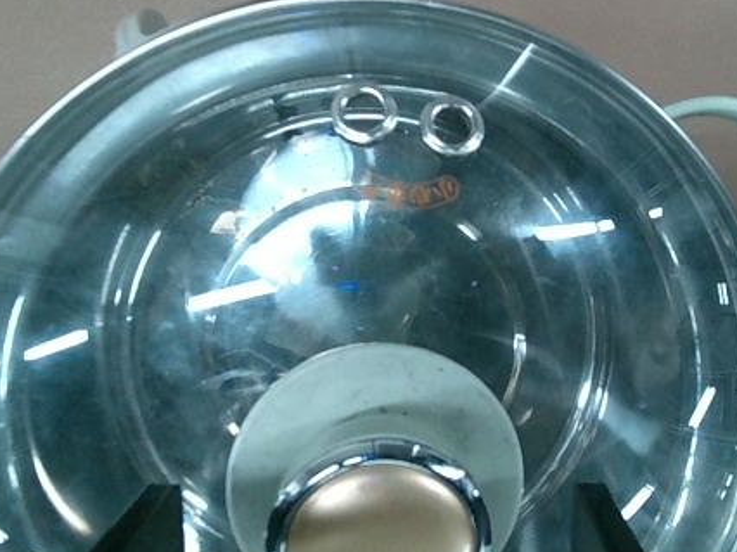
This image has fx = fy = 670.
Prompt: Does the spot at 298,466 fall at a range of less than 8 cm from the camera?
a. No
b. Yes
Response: a

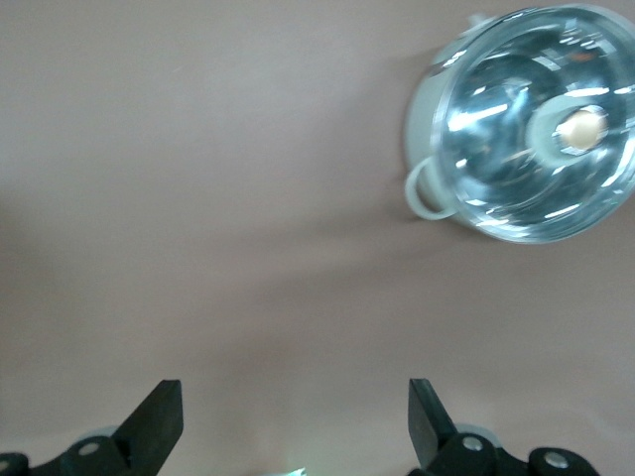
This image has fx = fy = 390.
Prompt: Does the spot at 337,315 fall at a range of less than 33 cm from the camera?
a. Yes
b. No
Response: b

